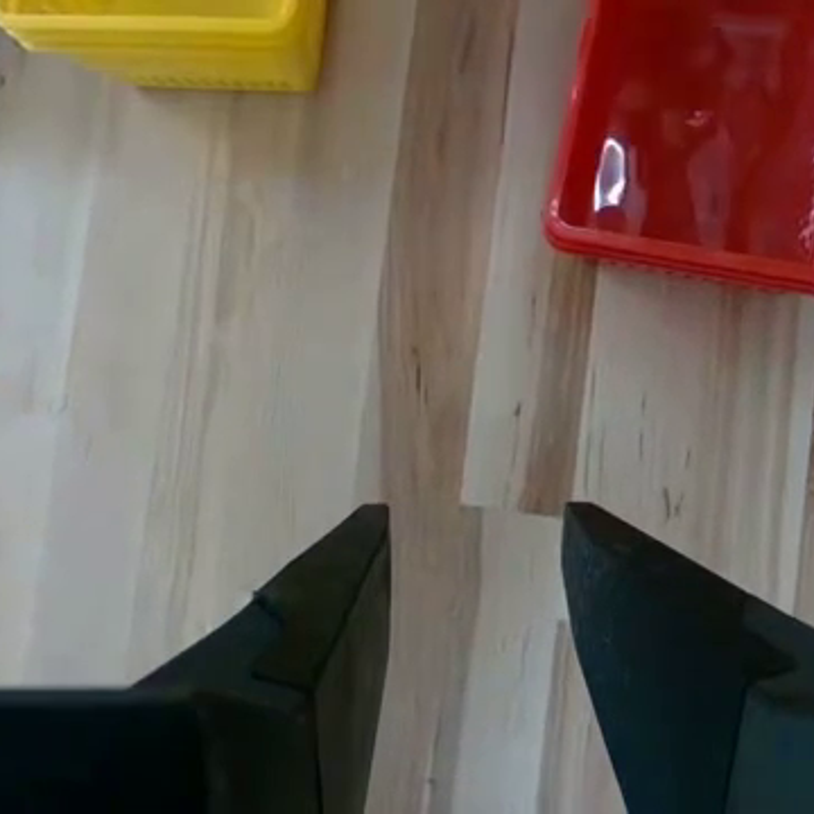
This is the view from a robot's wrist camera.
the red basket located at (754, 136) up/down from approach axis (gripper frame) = 6.0 cm up
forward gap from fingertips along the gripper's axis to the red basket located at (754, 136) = 21.6 cm
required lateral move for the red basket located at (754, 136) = Right
